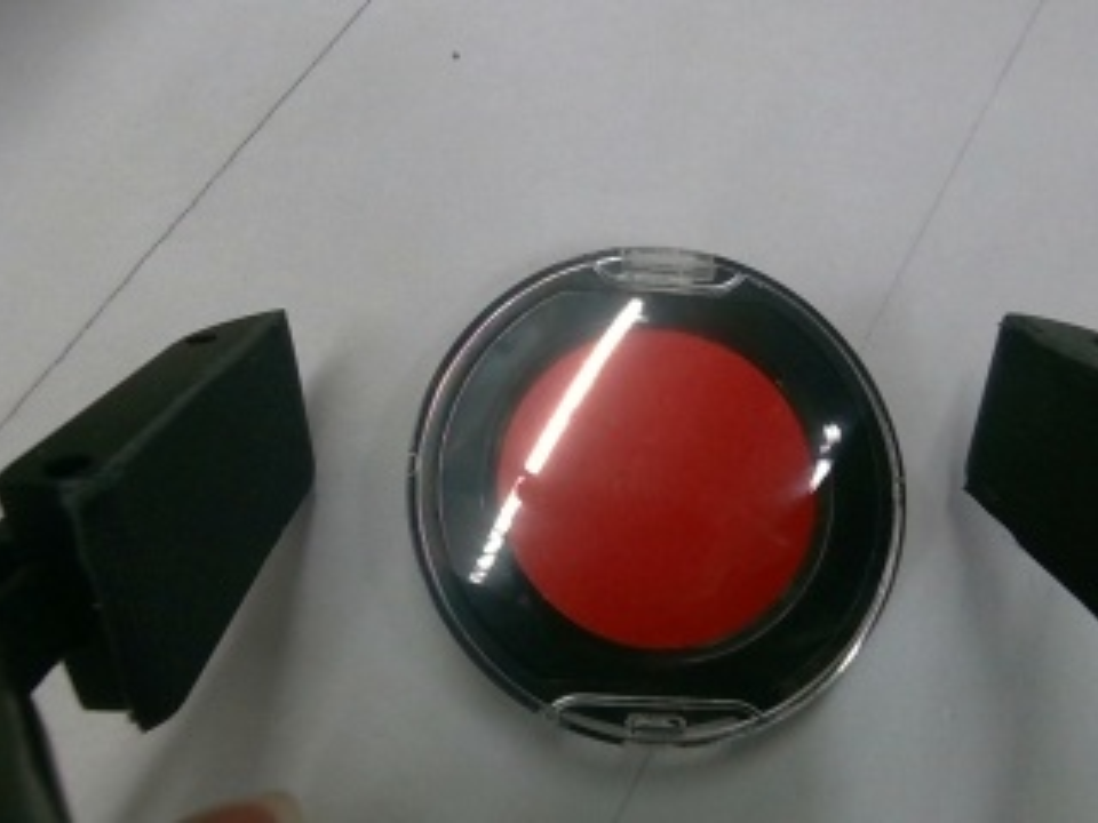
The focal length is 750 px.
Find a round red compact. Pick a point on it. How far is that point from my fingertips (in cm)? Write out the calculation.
Where the fingertips would meet: pixel (623, 379), depth: about 10.8 cm
Round red compact: pixel (657, 471), depth: about 9.4 cm
Ahead = object depth - fingertip depth = 9.4 - 10.8 = -1.4 cm
Right of the fingertips: about 0.4 cm
Down from the fingertips: about 1.2 cm
Straight-line distance = sqrt(ahead^2 + right^2 + down^2) = sqrt((-1.4)^2 + 0.4^2 + 1.2^2) = 1.9 cm
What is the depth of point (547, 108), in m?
0.116
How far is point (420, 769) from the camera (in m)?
0.091
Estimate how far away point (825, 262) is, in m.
0.113
